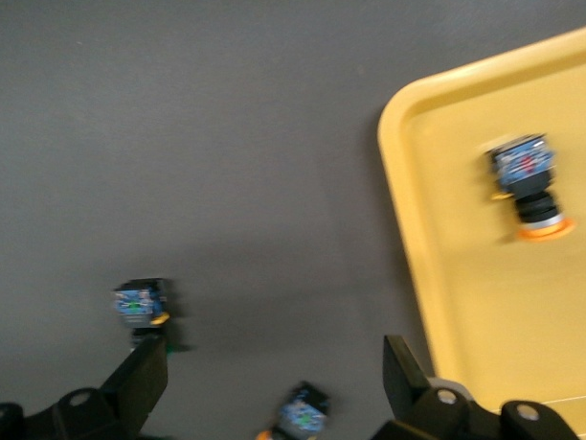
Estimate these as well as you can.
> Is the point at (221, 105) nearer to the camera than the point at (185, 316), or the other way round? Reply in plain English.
From the camera's viewpoint, the closer of the point at (185, 316) and the point at (221, 105) is the point at (221, 105).
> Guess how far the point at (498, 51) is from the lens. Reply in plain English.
From the lens, the point at (498, 51) is about 28.0 centimeters away.
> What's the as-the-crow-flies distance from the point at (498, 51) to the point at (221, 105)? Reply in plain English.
Going straight from the point at (498, 51) to the point at (221, 105) covers 22.2 centimeters.
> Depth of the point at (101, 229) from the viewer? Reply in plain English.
Measured from the camera, the point at (101, 229) is 35.3 centimeters away.
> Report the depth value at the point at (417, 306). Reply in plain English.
The point at (417, 306) lies at roughly 33.5 centimeters from the camera.
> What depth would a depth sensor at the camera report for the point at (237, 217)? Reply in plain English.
Along the camera's viewing axis, the point at (237, 217) is 33.4 centimeters out.
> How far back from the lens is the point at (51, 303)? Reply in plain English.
The point at (51, 303) lies at roughly 37.9 centimeters from the camera.
